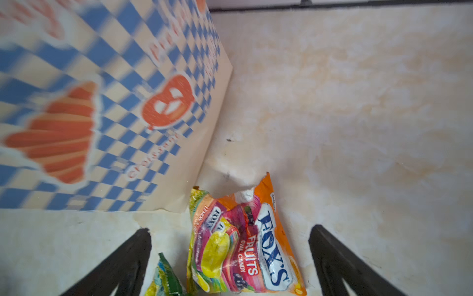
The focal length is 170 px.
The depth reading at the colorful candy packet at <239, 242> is 0.198 m.
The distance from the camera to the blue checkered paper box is 0.111 m.
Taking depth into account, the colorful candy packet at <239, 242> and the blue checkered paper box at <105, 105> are 0.187 m apart.
